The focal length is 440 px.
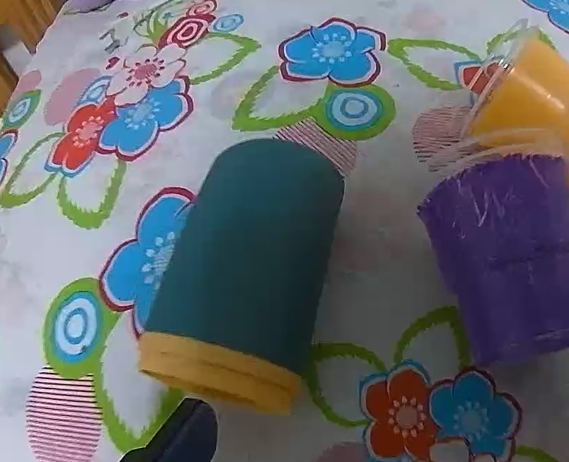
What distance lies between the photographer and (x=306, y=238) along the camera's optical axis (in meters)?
0.17

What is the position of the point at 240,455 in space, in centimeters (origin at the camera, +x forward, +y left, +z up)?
(17.4, 2.4, -9.7)

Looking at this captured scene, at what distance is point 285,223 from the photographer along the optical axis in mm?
171

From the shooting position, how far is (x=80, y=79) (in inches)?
13.80

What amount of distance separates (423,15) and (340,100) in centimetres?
12.0

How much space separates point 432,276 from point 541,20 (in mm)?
260

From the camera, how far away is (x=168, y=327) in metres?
0.15

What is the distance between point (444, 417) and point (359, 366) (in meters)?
0.04

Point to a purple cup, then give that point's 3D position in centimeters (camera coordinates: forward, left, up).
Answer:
(511, 252), at (13.6, -7.8, -0.7)

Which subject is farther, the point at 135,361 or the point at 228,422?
the point at 135,361

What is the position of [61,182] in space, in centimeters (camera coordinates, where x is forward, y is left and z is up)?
(28.5, 16.4, 3.8)

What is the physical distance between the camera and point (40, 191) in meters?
0.29

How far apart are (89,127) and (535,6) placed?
380mm

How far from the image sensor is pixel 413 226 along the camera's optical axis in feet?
0.69

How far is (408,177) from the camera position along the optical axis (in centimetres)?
22.7

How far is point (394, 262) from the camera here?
0.20 m

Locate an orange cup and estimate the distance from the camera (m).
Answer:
[560, 118], 0.167 m

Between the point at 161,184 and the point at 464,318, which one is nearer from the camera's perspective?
the point at 464,318

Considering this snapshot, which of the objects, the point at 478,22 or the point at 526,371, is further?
the point at 478,22
